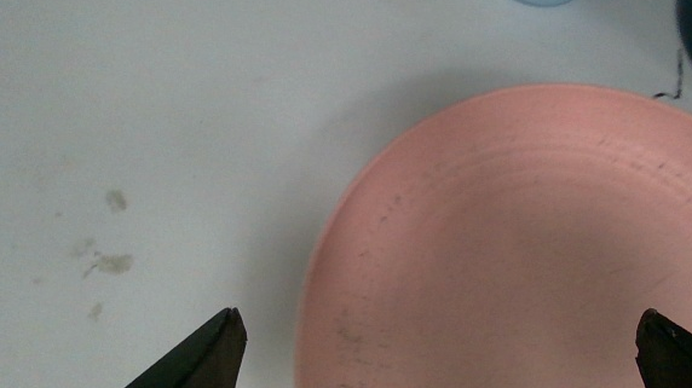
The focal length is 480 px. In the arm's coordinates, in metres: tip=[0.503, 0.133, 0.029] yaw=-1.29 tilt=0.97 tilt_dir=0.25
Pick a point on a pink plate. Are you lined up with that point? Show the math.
Pink plate: pixel (490, 261)
Where the gripper would land if it went straight down: (394, 372)
Error right in the picture ≈ 0.040 m
Error up in the picture ≈ 0.046 m
Picture right, in the arm's axes = (cos(yaw), sin(yaw)) = (cos(-1.29), sin(-1.29)) = (0.277, -0.961)
Picture up, in the arm's axes = (-sin(yaw), cos(yaw)) = (0.961, 0.277)
Move = error right * picture right + error up * picture up = 0.040 * (0.277, -0.961) + 0.046 * (0.961, 0.277) = (0.055, -0.026) m
Target = tip + move = (0.503, 0.133) + (0.055, -0.026) = (0.558, 0.107) m
Distance to move = sqrt(0.055^2 + (-0.026)^2) = 0.061 m
Lined up (within 0.02 m)? 0.061 >= 0.02, so no
